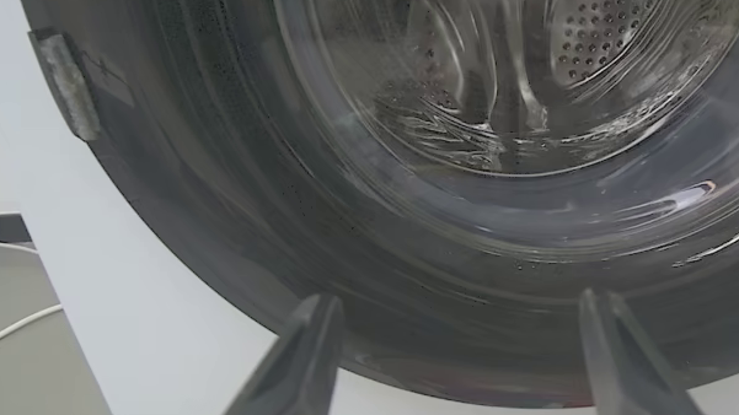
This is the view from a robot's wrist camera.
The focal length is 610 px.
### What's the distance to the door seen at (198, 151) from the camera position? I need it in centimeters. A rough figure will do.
about 31cm

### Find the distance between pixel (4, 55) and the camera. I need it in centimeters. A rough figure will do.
about 32cm

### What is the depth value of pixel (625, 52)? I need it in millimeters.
about 357mm

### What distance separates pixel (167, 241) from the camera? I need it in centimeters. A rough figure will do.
about 33cm

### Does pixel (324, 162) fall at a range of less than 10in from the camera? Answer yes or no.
no

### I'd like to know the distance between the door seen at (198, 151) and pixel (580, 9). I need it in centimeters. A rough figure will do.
about 22cm

